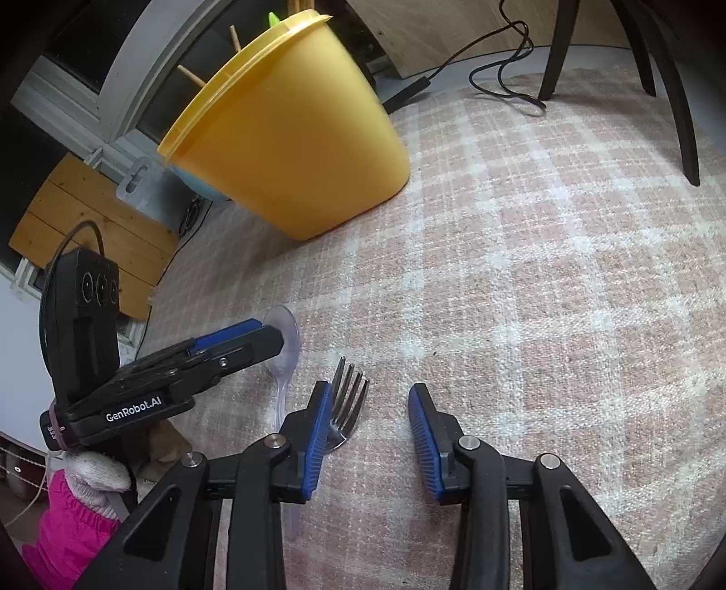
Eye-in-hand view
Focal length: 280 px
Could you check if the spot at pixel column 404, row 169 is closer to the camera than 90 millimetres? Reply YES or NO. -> NO
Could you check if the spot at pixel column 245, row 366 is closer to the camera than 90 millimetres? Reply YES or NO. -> NO
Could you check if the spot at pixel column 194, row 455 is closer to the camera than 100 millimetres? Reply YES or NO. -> YES
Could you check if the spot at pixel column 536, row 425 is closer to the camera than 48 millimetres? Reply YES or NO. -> NO
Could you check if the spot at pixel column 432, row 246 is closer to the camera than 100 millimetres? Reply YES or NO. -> NO
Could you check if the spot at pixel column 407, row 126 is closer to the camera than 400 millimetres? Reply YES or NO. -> YES
